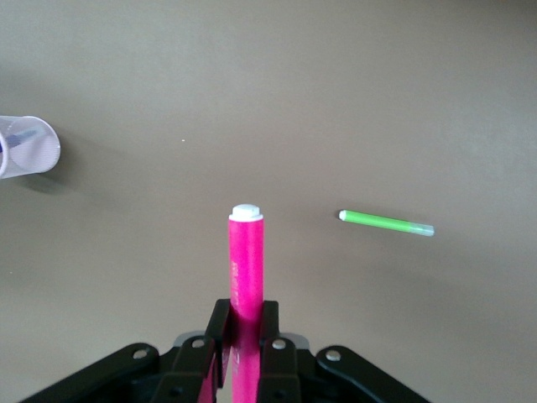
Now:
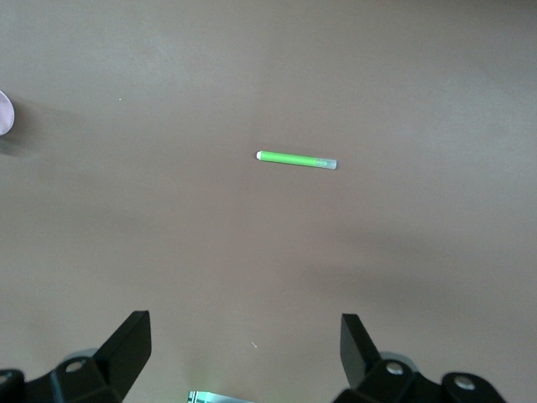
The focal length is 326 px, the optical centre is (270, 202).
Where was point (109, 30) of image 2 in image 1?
[177, 60]
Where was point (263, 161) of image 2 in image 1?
[346, 222]
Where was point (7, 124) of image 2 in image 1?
[52, 160]
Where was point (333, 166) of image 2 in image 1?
[430, 233]
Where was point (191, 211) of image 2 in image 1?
hidden
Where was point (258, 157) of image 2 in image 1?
[342, 217]
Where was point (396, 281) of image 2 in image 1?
[487, 366]
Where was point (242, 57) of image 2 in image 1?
[333, 100]
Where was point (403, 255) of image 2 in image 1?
[499, 338]
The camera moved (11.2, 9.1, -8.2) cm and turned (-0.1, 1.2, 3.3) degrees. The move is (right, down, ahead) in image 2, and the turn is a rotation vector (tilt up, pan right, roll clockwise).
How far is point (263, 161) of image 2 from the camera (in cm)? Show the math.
Same point in image 1: (346, 222)
Lens distortion: small
Without the rotation = (346, 222) rotated by (0.1, -1.2, -3.3) degrees = (340, 217)
Parallax in x = 340 - 263 = 77 px
Pixels from centre = 340 - 270 = 70 px
Depth = (focal length * move right - pixels from centre * move ahead) / parallax = (326 * 11.2 - 70 * (-8.2)) / 77 = (3651.2 - (-574)) / 77 = 4225.2 / 77 = 54.9 cm
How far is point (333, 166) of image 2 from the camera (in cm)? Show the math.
Same point in image 1: (430, 233)
Lens distortion: small
Without the rotation = (430, 233) rotated by (0.1, -1.2, -3.3) degrees = (423, 223)
Parallax in x = 423 - 333 = 90 px
Pixels from centre = 423 - 270 = 153 px
Depth = (focal length * move right - pixels from centre * move ahead) / parallax = (326 * 11.2 - 153 * (-8.2)) / 90 = (3651.2 - (-1254.6)) / 90 = 4905.8 / 90 = 54.5 cm
